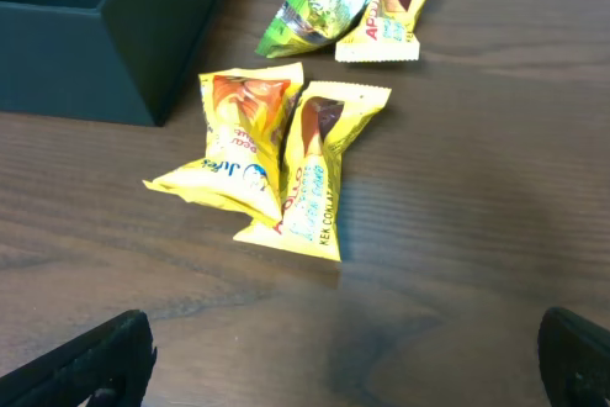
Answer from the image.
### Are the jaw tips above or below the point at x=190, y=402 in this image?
above

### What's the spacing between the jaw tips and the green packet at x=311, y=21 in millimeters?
219 mm

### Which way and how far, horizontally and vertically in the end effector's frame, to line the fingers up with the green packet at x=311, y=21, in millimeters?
left 19 mm, then up 66 mm

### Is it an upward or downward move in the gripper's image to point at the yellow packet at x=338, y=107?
up

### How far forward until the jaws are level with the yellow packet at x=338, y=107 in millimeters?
148 mm

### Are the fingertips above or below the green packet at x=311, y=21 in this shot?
below

